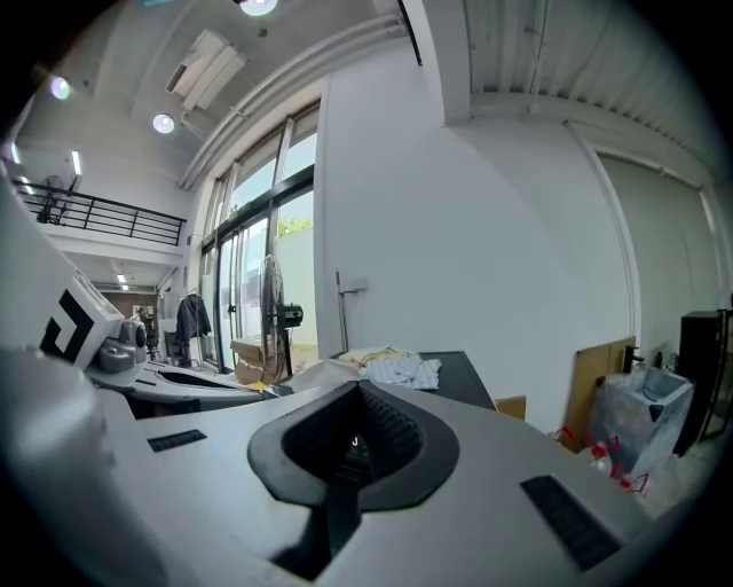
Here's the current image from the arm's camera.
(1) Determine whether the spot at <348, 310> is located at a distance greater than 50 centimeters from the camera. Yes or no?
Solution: yes
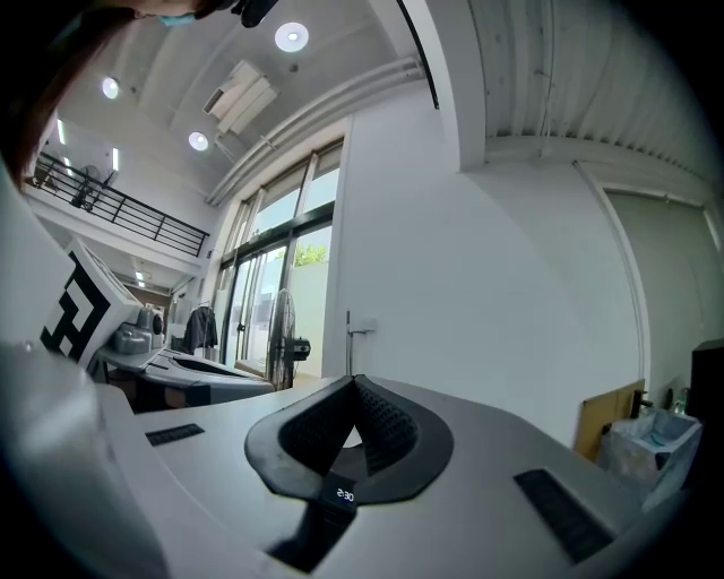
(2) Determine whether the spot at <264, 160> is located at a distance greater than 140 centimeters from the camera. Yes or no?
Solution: yes
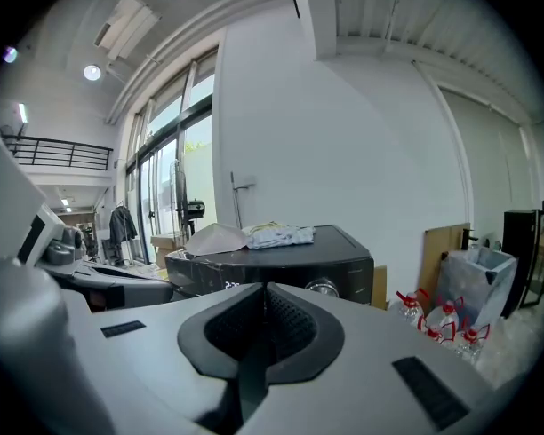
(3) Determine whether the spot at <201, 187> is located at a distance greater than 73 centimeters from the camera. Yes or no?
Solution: yes
